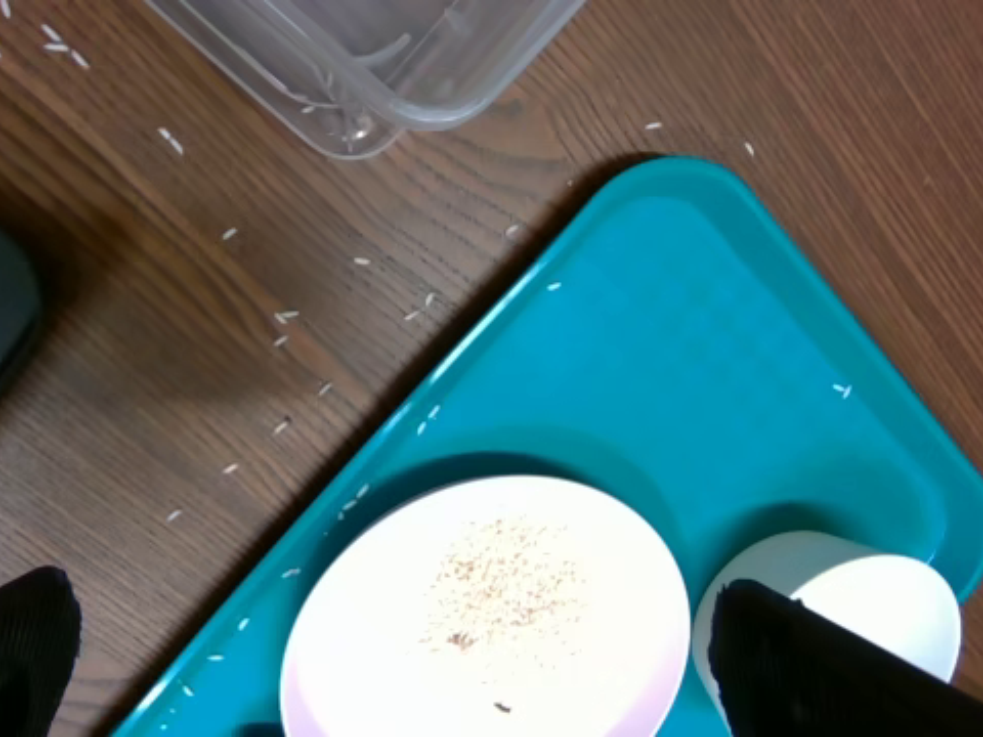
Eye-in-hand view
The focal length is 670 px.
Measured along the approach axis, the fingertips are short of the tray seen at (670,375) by 19.5 centimetres.
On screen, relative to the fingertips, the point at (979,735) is lower.
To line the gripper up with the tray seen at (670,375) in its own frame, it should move 12.2 centimetres to the right and 6.0 centimetres down.
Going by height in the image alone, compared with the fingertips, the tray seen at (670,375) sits higher.
